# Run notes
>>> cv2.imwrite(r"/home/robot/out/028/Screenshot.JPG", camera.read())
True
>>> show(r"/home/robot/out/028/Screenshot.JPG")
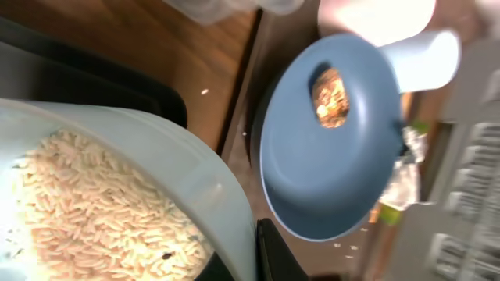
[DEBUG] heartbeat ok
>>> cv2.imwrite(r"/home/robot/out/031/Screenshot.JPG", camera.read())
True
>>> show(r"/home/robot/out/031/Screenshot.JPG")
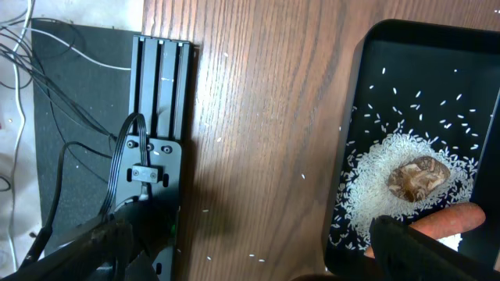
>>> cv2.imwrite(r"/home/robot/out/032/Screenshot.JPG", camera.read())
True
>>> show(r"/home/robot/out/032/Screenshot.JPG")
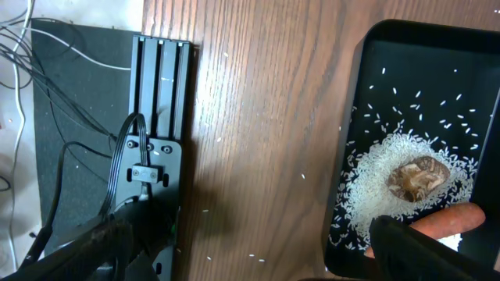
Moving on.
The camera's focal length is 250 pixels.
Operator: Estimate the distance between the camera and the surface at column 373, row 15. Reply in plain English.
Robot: The depth of the surface at column 373, row 15 is 26.5 centimetres.
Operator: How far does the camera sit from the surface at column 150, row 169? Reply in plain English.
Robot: Along the camera's viewing axis, the surface at column 150, row 169 is 26.1 centimetres out.
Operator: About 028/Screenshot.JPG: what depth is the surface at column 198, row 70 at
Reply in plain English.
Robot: Measured from the camera, the surface at column 198, row 70 is 21.3 centimetres away.
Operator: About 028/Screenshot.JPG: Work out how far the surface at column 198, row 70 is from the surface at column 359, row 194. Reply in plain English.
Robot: From the surface at column 198, row 70 to the surface at column 359, row 194 it is 22.9 centimetres.
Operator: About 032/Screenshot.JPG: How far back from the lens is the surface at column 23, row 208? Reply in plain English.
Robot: The depth of the surface at column 23, row 208 is 31.3 centimetres.
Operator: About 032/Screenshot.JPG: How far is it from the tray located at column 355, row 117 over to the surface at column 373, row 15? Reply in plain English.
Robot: A straight line from the tray located at column 355, row 117 to the surface at column 373, row 15 would be 10.9 centimetres long.
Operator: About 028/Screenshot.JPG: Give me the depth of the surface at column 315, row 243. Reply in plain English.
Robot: The camera depth at the surface at column 315, row 243 is 32.6 centimetres.
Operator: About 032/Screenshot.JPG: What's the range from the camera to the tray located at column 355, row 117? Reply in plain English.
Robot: From where the picture was taken, the tray located at column 355, row 117 is about 28.3 centimetres away.
